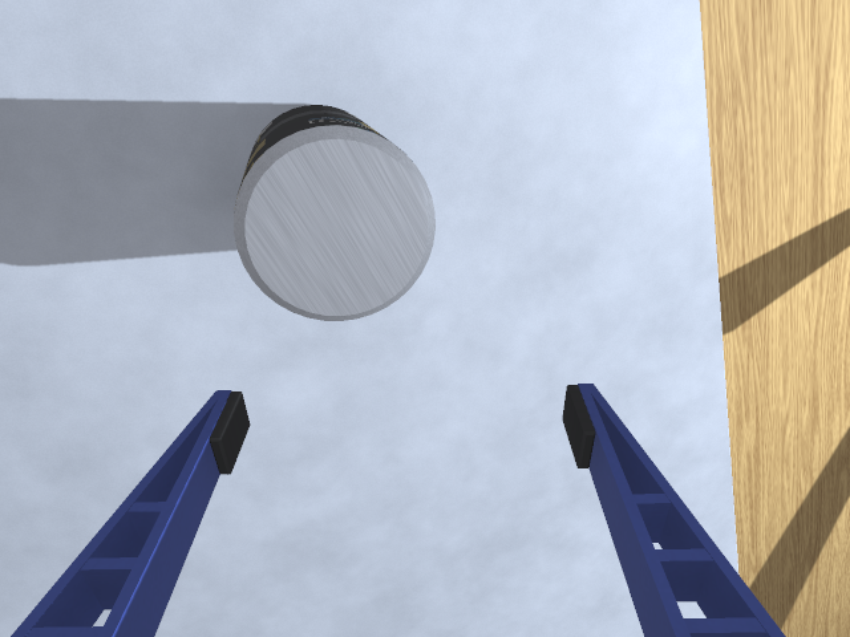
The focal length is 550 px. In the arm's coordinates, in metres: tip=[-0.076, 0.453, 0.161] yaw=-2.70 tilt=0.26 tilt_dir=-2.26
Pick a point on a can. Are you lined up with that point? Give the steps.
Can: pixel (332, 215)
Where the gripper would land: (350, 255)
Error right in the picture ~ -0.005 m
Error up in the picture ~ 0.016 m
Picture right, in the arm's axes = (cos(yaw), sin(yaw)) = (cos(-2.70), sin(-2.70)) = (-0.904, -0.427)
Picture up, in the arm's axes = (-sin(yaw), cos(yaw)) = (0.427, -0.904)
Move = error right * picture right + error up * picture up = -0.005 * (-0.904, -0.427) + 0.016 * (0.427, -0.904) = (0.011, -0.012) m
Target = tip + move = (-0.076, 0.453) + (0.011, -0.012) = (-0.065, 0.441) m
Distance to move = sqrt(0.011**2 + (-0.012)**2) = 0.016 m
Lined up (within 0.02 m)? 0.016 < 0.02, so yes
